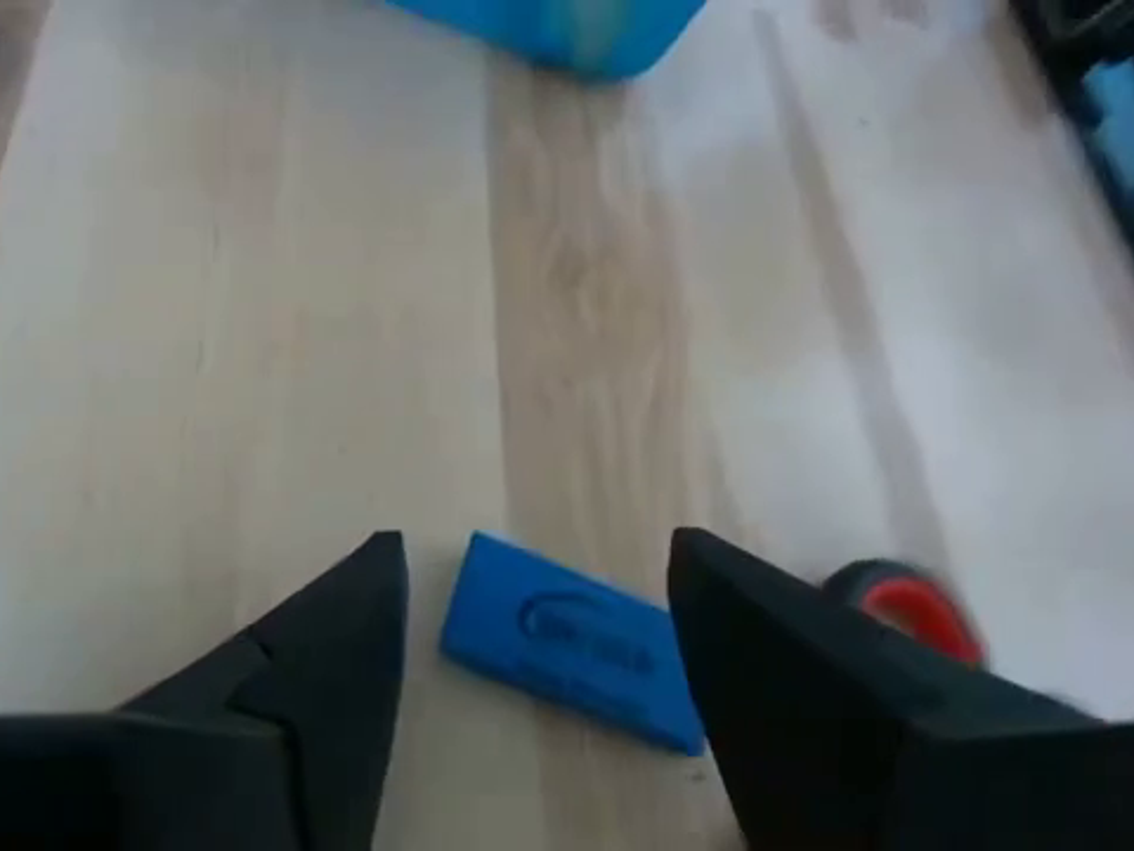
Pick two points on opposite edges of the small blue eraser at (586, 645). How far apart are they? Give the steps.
Physical size ≈ 2.1 cm
Edges: (563, 703), (610, 587)
Size in the image = √((610 - 563)² + (703 - 587)²) = 125 px
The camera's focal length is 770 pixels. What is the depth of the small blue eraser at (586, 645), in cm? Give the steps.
Depth = focal length · physical size / size in the image = 770 · 2.1 / 125 = 12.9 cm
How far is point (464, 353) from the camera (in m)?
0.146
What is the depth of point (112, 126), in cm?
13.8
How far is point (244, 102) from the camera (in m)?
0.150
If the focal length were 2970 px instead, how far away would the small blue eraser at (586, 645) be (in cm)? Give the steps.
Depth = focal length · physical size / size in the image = 2970 · 2.1 / 125 = 49.9 cm
